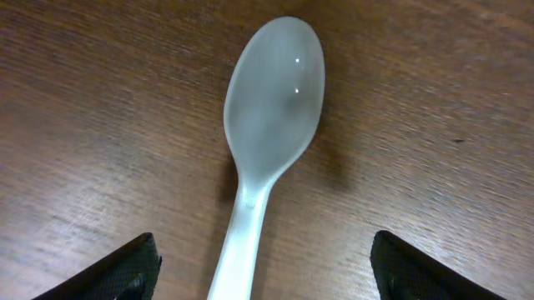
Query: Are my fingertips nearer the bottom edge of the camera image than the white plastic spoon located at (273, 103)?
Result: Yes.
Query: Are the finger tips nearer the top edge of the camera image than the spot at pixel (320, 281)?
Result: Yes.
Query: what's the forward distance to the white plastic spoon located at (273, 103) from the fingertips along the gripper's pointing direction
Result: Around 1.9 cm forward.
